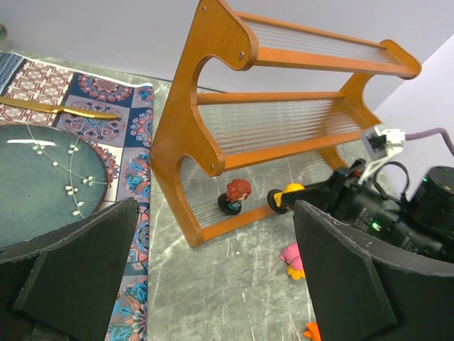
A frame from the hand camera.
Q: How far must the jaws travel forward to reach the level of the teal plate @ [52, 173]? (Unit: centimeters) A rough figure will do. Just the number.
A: 18
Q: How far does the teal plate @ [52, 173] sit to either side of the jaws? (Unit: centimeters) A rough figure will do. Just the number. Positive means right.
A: -26
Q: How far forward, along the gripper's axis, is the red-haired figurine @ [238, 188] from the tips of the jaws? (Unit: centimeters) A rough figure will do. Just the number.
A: 20
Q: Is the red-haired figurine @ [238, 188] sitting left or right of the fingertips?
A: right
